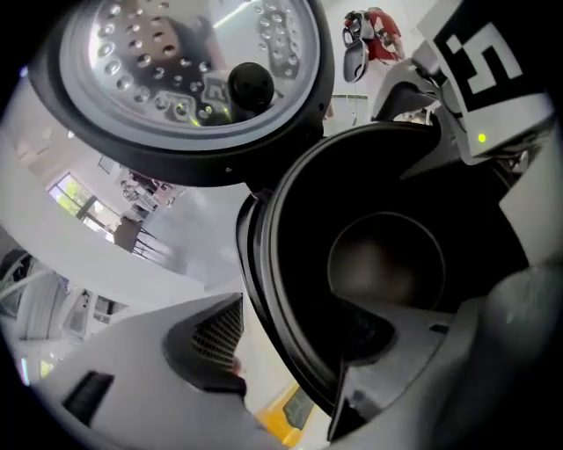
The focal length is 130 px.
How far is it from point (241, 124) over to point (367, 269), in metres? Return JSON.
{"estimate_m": 0.224}
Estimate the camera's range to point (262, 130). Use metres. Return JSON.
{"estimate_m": 0.108}
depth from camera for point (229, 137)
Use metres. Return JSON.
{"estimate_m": 0.094}
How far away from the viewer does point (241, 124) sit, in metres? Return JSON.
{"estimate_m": 0.096}
